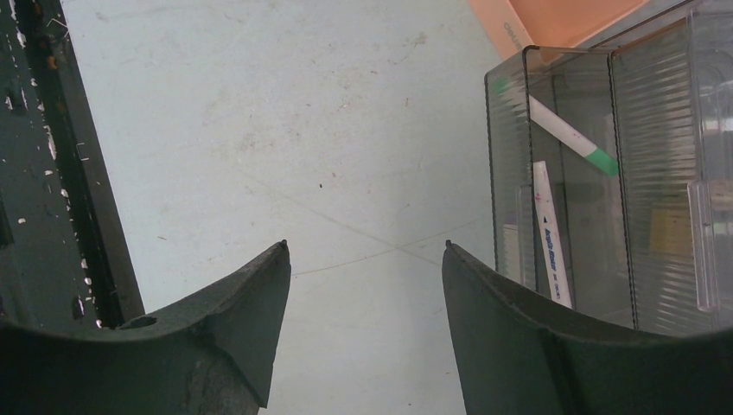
Swiping the green-tipped white pen near (545, 117) away from the gripper: right or left, from the camera's view? Right
If a curtain were drawn across the photo starting from the right edge, would the green-tipped white pen near (545, 117) be hidden before the centre is? Yes
Suppose a check flags an error unless the white marker near (543, 190) sits right of the gripper from the camera's view. Would the check pass? Yes
